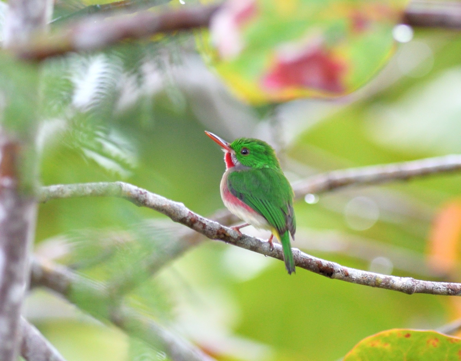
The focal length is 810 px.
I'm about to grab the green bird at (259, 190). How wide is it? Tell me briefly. Just about 4 cm.
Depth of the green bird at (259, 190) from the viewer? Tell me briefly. About 48 cm.
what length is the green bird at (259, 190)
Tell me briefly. Around 10 cm long.
